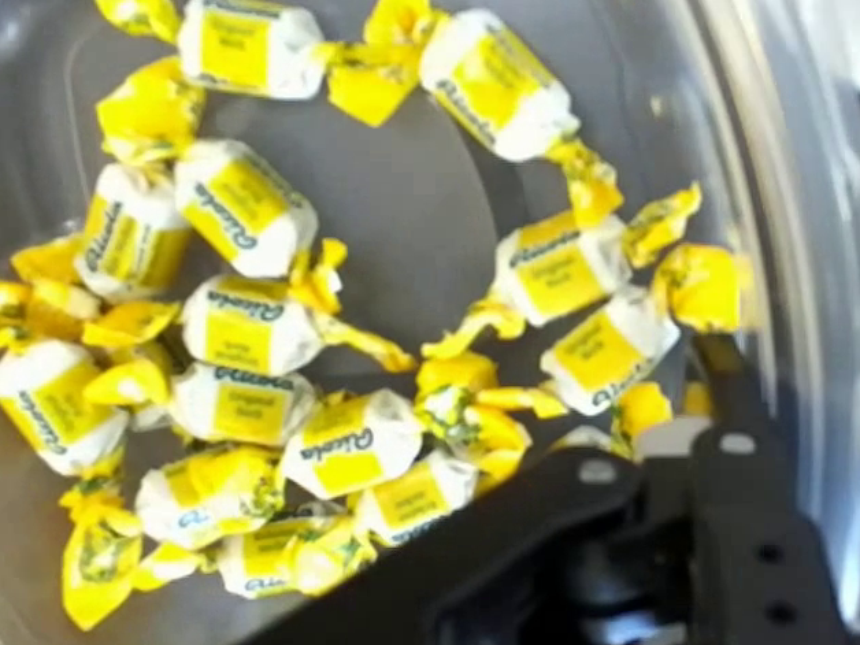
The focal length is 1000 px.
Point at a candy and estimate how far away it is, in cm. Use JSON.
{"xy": [356, 443], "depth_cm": 19.9}
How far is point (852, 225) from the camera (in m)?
0.142
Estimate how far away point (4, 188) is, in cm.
20.8
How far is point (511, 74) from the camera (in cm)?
18.3
